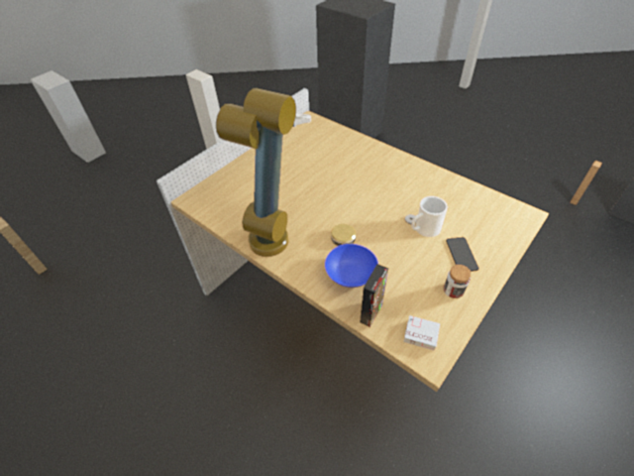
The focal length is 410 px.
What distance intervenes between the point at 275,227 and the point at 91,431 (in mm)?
1160

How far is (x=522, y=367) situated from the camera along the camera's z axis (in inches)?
68.39

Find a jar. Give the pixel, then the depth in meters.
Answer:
(457, 282), 1.172 meters

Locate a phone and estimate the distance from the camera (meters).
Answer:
(462, 253), 1.339 meters

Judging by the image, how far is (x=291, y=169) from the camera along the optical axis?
1.668 meters

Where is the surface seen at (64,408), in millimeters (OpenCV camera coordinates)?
(-1044, 704, 1679)

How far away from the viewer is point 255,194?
4.115 feet

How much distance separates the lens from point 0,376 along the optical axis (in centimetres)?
177.9

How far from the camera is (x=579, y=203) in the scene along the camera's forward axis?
2.379 m

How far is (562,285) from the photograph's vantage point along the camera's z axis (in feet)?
6.588

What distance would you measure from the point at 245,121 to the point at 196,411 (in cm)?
120.0

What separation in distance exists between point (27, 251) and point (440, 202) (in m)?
1.996

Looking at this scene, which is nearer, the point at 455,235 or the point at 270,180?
the point at 270,180

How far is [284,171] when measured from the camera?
1661mm

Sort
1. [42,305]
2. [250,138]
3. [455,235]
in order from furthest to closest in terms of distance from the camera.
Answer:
1. [42,305]
2. [455,235]
3. [250,138]

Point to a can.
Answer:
[343,234]

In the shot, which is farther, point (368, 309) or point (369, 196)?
point (369, 196)

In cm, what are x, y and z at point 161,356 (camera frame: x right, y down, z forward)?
(-69.5, 53.1, 181.8)

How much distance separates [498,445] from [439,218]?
3.019 feet

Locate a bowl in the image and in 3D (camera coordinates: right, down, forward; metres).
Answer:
[351, 265], at (0.112, 0.089, 1.325)

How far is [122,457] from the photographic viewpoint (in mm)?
1549
